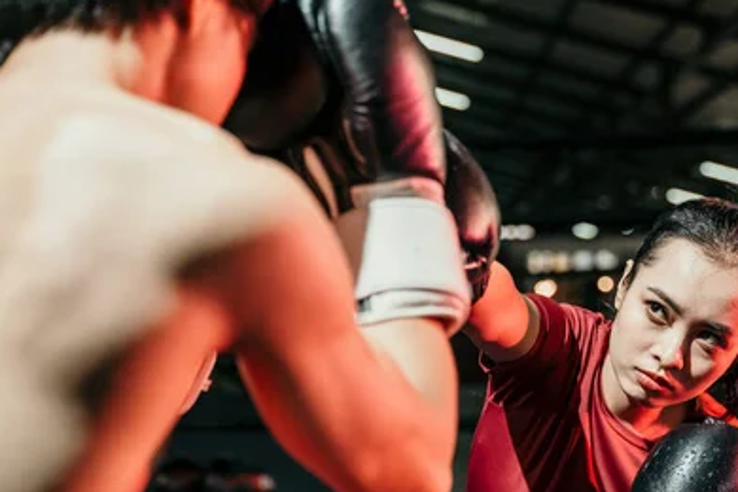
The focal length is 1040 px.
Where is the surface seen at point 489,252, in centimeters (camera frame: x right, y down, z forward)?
(13, 1, 108)

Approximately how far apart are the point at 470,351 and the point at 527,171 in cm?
1709

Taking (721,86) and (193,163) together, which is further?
(721,86)

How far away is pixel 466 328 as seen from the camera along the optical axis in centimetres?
155

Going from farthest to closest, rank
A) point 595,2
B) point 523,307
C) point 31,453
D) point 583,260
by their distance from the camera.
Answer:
point 583,260
point 595,2
point 523,307
point 31,453

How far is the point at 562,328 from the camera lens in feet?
5.73

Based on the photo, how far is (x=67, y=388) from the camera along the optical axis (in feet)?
2.47

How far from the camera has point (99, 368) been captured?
0.76 m

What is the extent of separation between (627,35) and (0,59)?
11335 mm

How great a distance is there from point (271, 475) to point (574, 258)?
1275cm

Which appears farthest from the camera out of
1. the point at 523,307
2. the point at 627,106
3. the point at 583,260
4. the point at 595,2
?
the point at 583,260

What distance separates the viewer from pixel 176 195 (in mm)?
742

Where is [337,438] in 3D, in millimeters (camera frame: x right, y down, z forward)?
(-24, 146, 793)

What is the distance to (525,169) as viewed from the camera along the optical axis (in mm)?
20395

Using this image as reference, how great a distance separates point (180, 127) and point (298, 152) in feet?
0.52

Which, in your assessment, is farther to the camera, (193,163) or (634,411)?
(634,411)

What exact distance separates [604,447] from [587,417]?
0.06 metres

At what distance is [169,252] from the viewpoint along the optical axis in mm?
741

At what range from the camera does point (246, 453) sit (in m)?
4.46

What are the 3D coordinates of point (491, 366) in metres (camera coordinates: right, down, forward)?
(0.21, 0.20, 1.76)

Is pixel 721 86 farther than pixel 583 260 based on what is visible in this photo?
No

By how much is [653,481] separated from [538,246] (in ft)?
47.0

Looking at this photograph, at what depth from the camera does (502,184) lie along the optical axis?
20042mm
